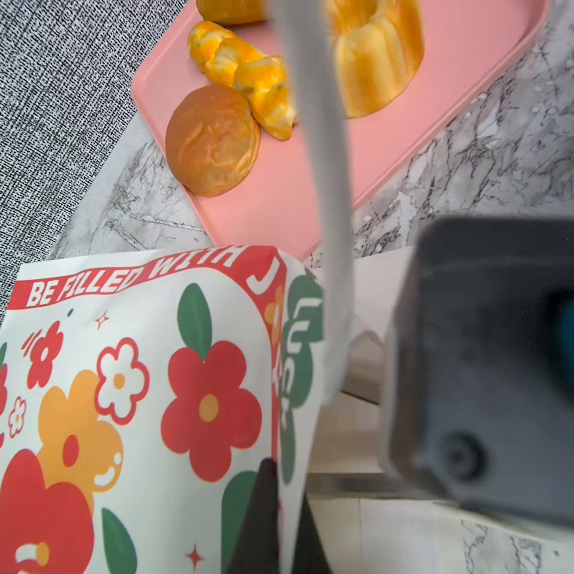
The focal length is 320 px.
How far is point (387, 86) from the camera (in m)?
0.234
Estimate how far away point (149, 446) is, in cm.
13.2
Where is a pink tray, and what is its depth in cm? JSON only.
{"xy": [480, 34], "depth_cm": 21.9}
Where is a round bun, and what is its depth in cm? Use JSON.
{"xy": [212, 130], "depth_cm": 26.7}
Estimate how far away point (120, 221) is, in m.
0.383
